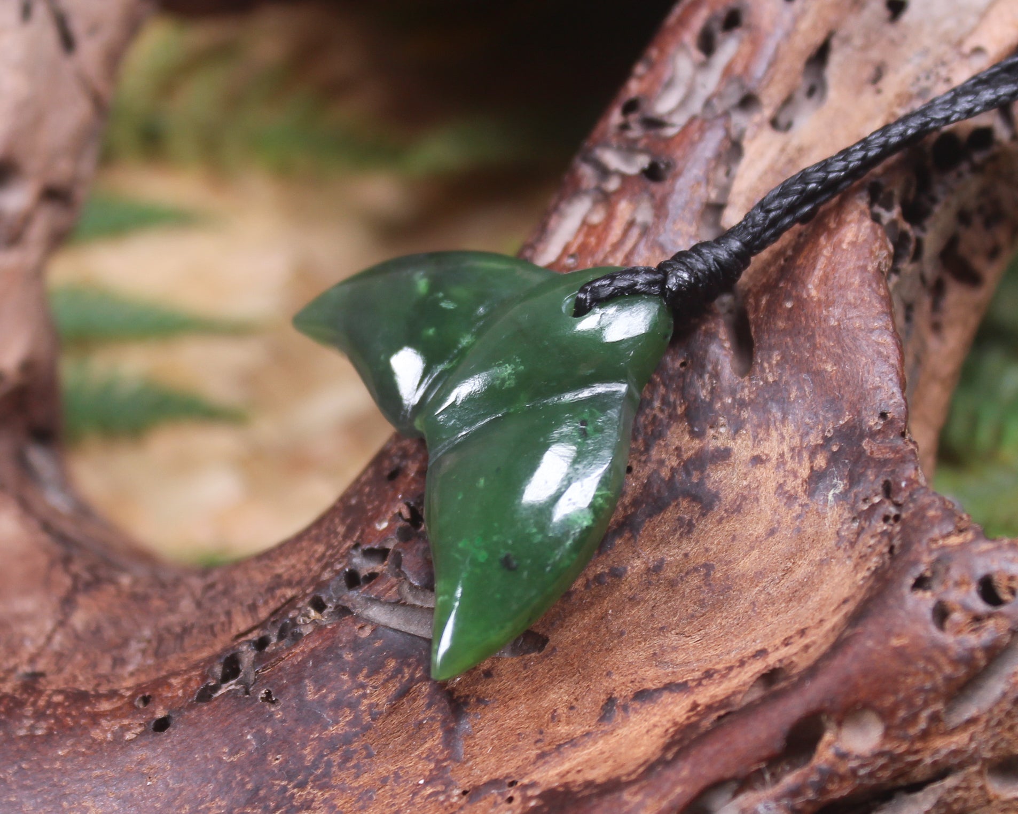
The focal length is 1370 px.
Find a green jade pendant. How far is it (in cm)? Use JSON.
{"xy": [499, 423], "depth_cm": 10.7}
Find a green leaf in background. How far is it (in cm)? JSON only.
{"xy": [125, 317], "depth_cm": 18.1}
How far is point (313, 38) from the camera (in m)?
0.198
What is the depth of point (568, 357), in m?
0.107
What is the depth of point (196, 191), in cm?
19.7
